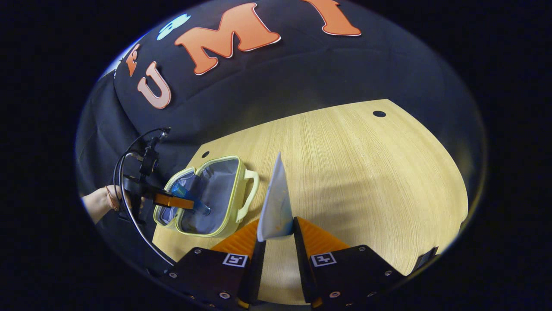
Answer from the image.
### Which is at less depth: pixel (297, 109) or pixel (357, 214)?
pixel (357, 214)

### Give me the depth of pixel (313, 146). [centimeters] Digits only.
42.2

### Who is nearer to the camera, pixel (355, 111) or pixel (182, 160)?
pixel (355, 111)

